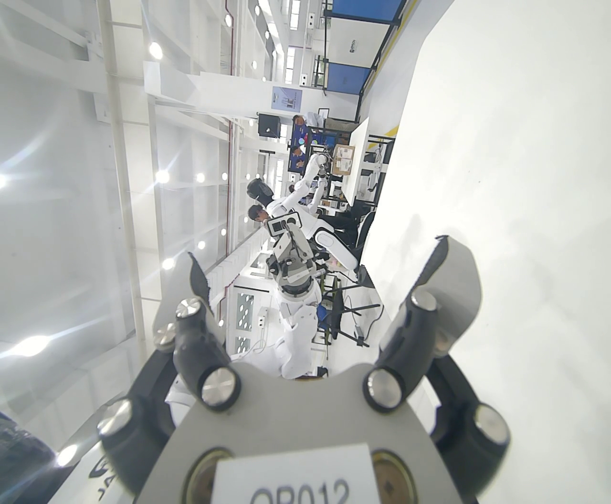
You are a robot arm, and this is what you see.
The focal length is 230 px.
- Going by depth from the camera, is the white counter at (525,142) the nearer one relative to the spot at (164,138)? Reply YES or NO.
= YES
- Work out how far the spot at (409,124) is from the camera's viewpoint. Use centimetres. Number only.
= 49.4
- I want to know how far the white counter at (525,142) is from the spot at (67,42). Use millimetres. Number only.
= 4335
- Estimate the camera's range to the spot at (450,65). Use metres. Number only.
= 0.357
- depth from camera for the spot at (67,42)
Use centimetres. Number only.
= 241.1
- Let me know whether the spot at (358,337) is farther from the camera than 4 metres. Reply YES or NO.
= NO
